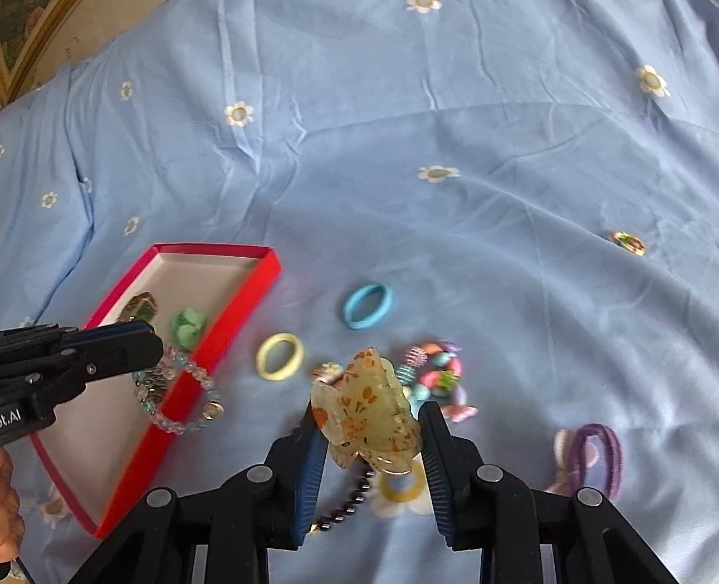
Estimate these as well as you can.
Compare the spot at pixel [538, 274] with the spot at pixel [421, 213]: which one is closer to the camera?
The spot at pixel [538, 274]
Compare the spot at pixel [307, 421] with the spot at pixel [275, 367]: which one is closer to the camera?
The spot at pixel [307, 421]
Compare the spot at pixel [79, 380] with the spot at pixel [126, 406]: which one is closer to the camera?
The spot at pixel [79, 380]
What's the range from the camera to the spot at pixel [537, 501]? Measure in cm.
6.4 centimetres
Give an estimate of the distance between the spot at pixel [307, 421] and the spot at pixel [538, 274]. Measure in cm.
18.4 centimetres
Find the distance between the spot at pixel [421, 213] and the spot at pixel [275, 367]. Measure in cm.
18.7 centimetres
